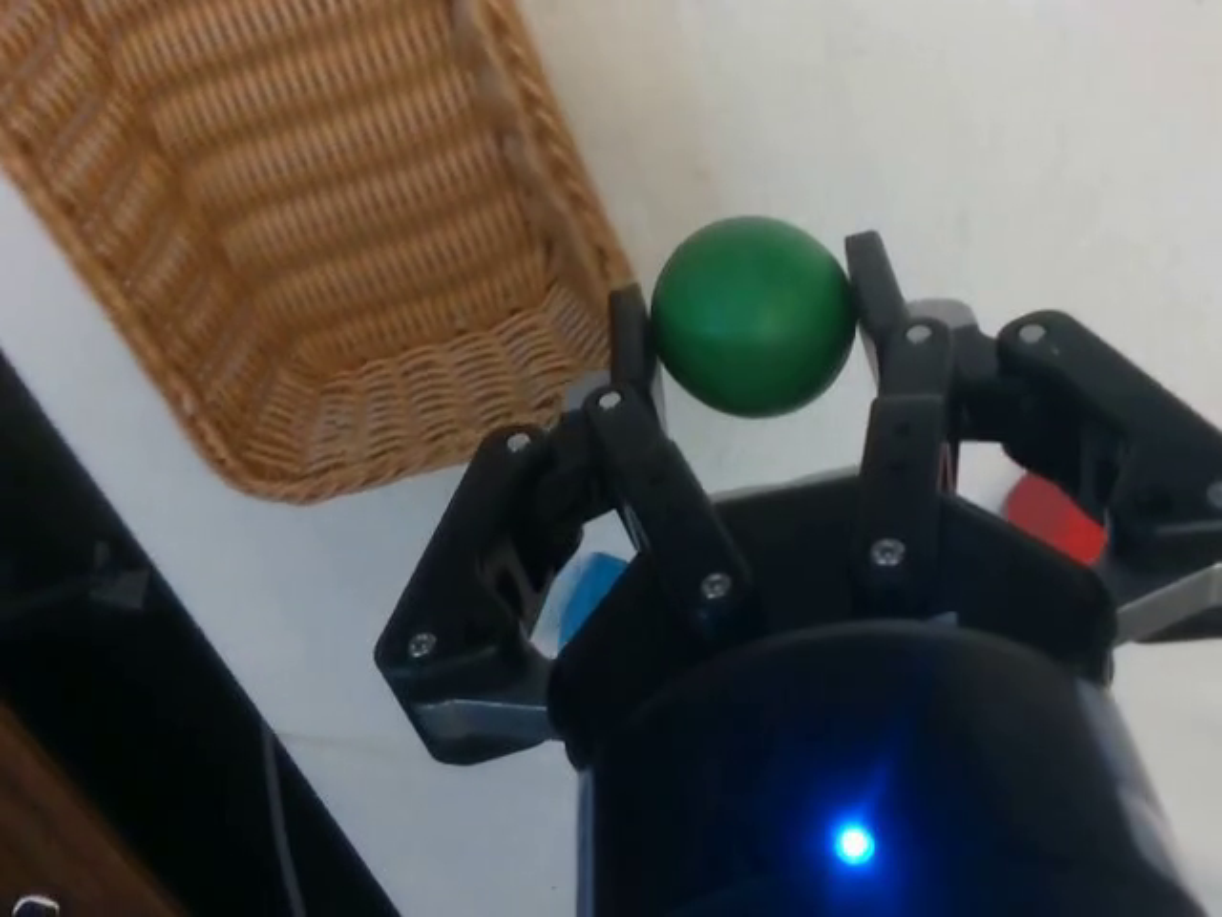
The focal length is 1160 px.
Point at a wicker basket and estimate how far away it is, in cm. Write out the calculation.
Position in the image: (325, 205)
Opposite edges: (65, 251), (619, 251)
Span in the image = 619 - 65 = 554 px
Physical span: about 19.6 cm
Distance from the camera = focal length * physical span / span in the image = 1160 * 19.6 / 554 = 41.0 cm
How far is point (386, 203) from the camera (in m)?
0.45
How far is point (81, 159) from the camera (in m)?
0.41
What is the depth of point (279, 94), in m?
0.43
